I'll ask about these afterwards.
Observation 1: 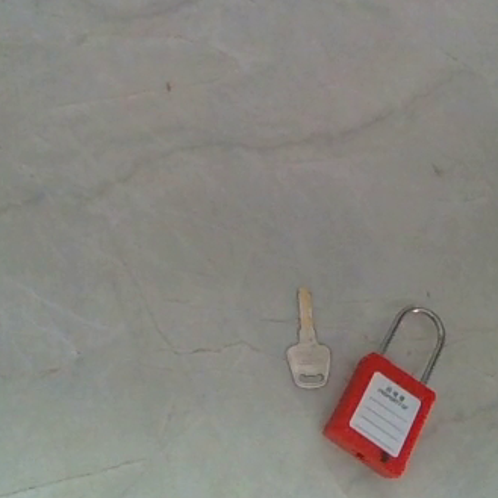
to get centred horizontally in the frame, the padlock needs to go left.
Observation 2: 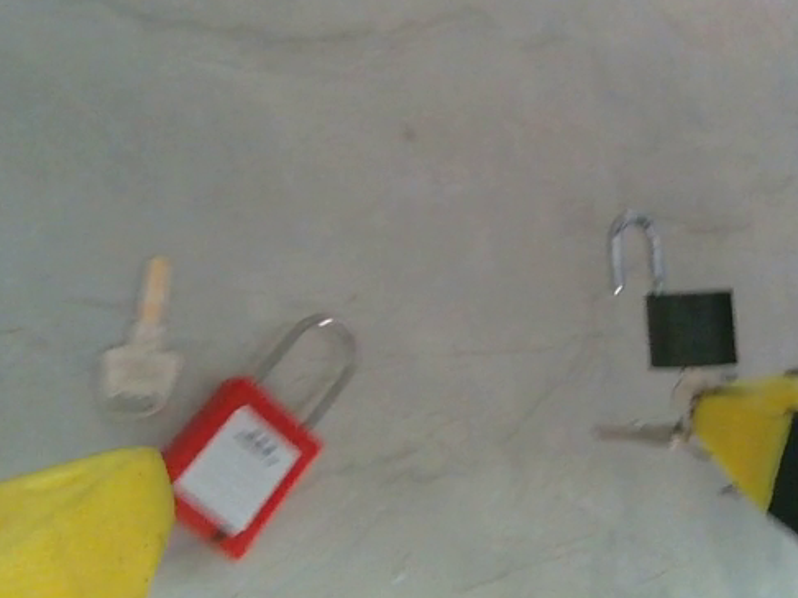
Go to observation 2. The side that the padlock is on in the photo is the left.
